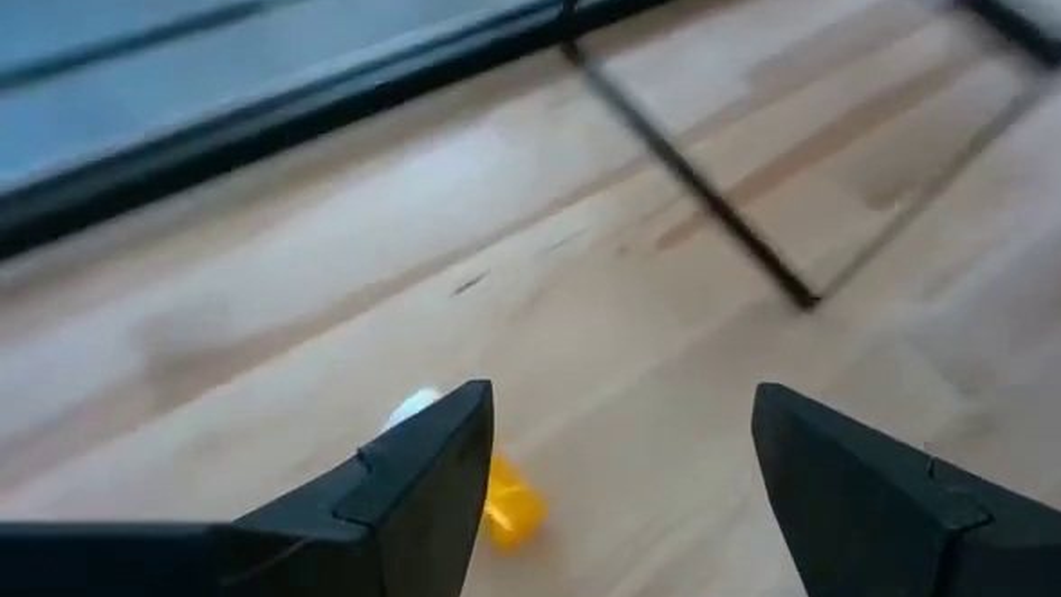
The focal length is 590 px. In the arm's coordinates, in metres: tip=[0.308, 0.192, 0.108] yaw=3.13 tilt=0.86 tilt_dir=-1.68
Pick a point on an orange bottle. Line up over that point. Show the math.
Orange bottle: pixel (500, 505)
Going straight down, the gripper lands at: (574, 518)
Gap right in the picture ≈ -0.028 m
Gap up in the picture ≈ 0.003 m
Picture right, in the arm's axes = (cos(yaw), sin(yaw)) = (cos(3.13), sin(3.13)) = (-1.000, 0.012)
Picture up, in the arm's axes = (-sin(yaw), cos(yaw)) = (-0.012, -1.000)
Move = gap right × picture right + gap up × picture up = -0.028 × (-1.000, 0.012) + 0.003 × (-0.012, -1.000) = (0.028, -0.003) m
New position = tip + move = (0.308, 0.192) + (0.028, -0.003) = (0.336, 0.189) m
Length of the move = √(0.028² + (-0.003)²) = 0.028 m
Lined up before the move (within 0.02 m)? 0.028 ≥ 0.02, so no
